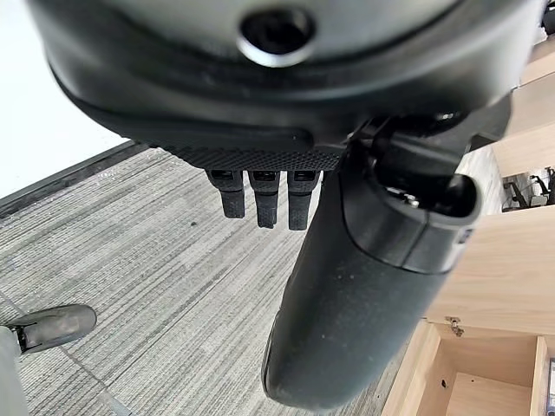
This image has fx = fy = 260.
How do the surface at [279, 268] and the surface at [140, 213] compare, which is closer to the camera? I'd say the surface at [140, 213].
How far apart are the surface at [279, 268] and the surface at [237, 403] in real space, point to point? Somewhere around 352 millimetres.
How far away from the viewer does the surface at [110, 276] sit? Estimated at 533 millimetres.
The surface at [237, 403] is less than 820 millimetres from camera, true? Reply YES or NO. YES
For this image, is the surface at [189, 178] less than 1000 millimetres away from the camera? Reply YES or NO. YES
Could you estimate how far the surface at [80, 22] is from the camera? It's 39 millimetres away.
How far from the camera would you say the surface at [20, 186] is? About 440 millimetres from the camera.
